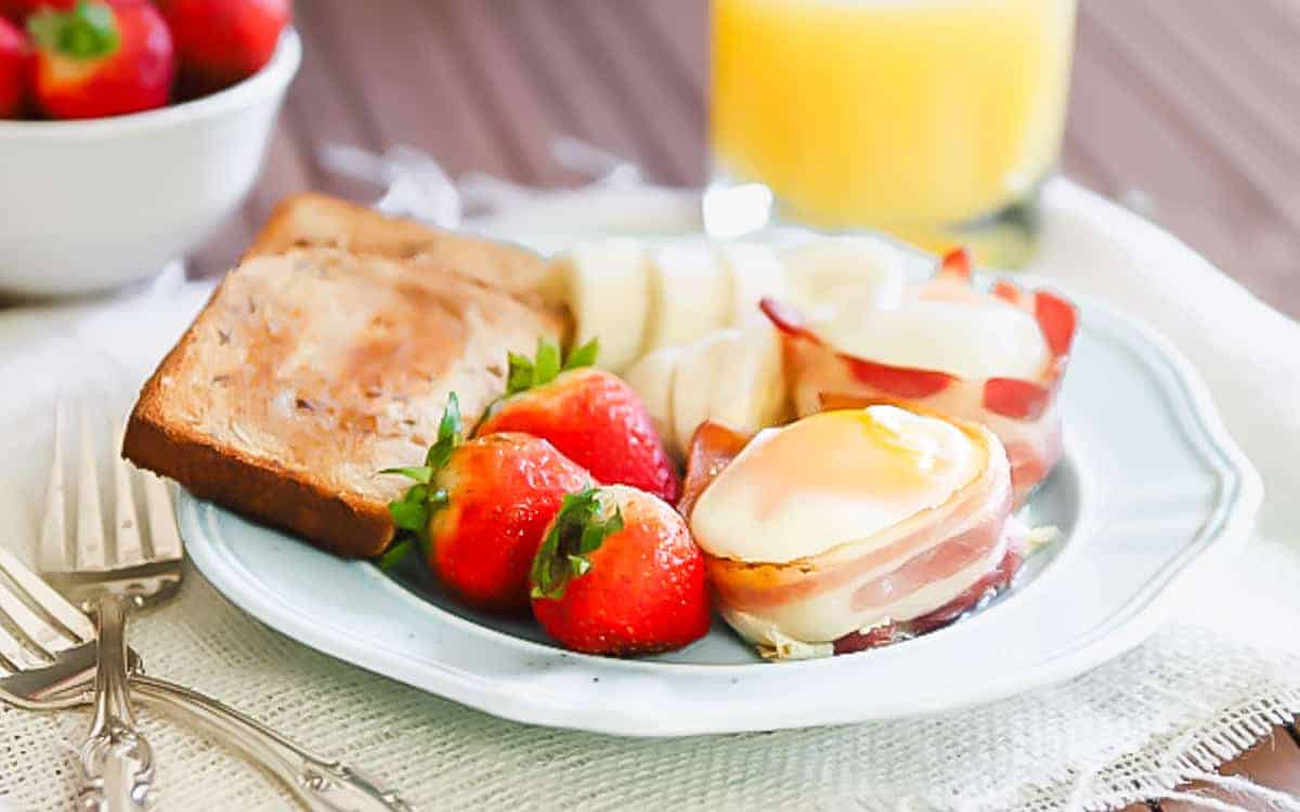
Question: How far from the red strawberry seen at (482, 509) is the white plate seen at (716, 682), in centimeters?
Answer: ~7.1cm

Question: Please report the distance between the lens and the spot at (1212, 659). (in centimeters)
Answer: ~62.6cm

Question: Of the banana slice seen at (609, 297) and the bacon wrapped egg cup seen at (852, 526), which has the smaller depth?
Answer: The bacon wrapped egg cup

